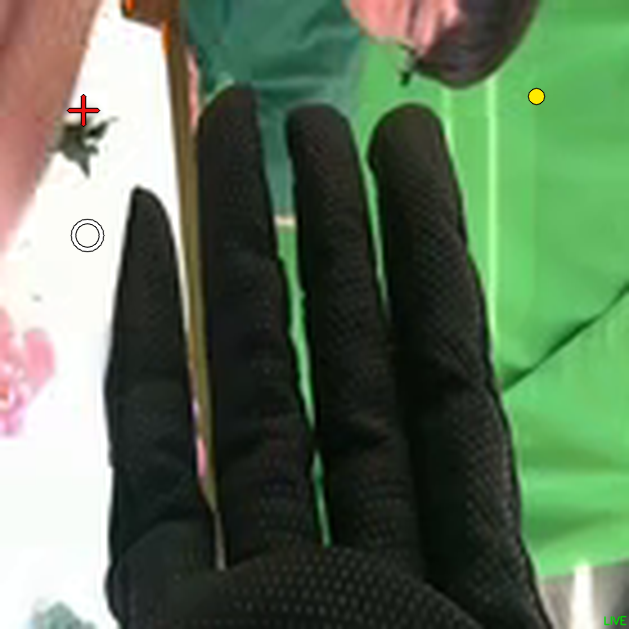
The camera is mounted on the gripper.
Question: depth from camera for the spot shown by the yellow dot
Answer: about 1.34 m

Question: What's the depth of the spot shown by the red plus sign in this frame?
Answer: about 0.30 m

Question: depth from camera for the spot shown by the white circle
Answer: about 0.30 m

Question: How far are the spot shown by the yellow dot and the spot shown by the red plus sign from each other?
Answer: about 1.29 m

